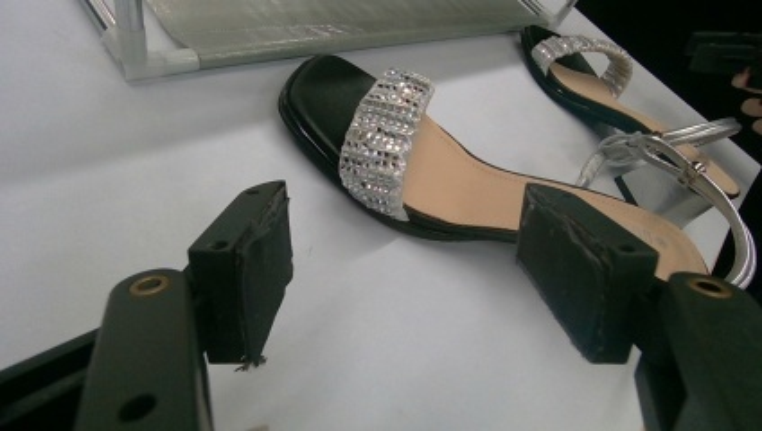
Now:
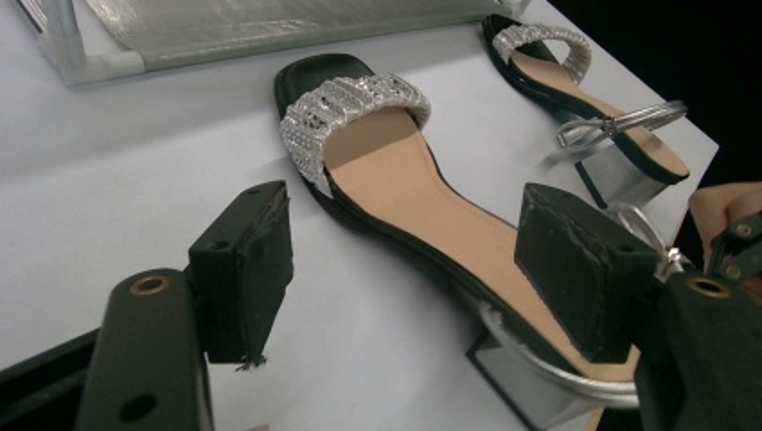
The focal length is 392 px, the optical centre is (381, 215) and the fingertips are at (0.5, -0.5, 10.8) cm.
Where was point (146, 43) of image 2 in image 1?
[202, 42]
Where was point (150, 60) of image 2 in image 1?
[204, 58]
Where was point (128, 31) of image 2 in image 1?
[185, 29]
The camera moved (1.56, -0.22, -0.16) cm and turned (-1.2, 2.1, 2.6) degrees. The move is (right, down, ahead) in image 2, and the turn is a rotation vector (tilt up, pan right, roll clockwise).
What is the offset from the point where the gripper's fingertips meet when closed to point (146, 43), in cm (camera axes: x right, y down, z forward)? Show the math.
Match in image 1: (202, 42)
Lens distortion: small
Without the rotation = (202, 42) rotated by (1.2, -2.1, -2.6) degrees = (174, 38)
Disparity in x = 174 − 146 = 28 px
Pixels from centre = 174 − 381 = -207 px
Depth = (focal length × move right − pixels from centre × move ahead) / disparity = (392 × 1.56 − (-207) × (-0.16)) / 28 = (611.52 − 33.12) / 28 = 578.4 / 28 = 20.7 cm
Right of the camera ≈ -12.6 cm
Down from the camera ≈ -9.2 cm
Offset = (right, down, depth) − fingertips = (-12.6, -9.2, 20.7) − (0.5, -0.5, 10.8) = (-13.1, -8.7, 9.9) cm
Is that point where the fingertips would close? no
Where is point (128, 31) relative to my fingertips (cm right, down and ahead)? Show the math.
Match in image 1: (185, 29)
Lens distortion: small
Without the rotation = (185, 29) rotated by (1.2, -2.1, -2.6) degrees = (156, 25)
Disparity in x = 156 − 128 = 28 px
Pixels from centre = 156 − 381 = -225 px
Depth = (focal length × move right − pixels from centre × move ahead) / disparity = (392 × 1.56 − (-225) × (-0.16)) / 28 = (611.52 − 36) / 28 = 575.52 / 28 = 20.6 cm
Right of the camera ≈ -13.5 cm
Down from the camera ≈ -9.8 cm
Offset = (right, down, depth) − fingertips = (-13.5, -9.8, 20.6) − (0.5, -0.5, 10.8) = (-14.0, -9.3, 9.8) cm
Is that point where the fingertips would close? no
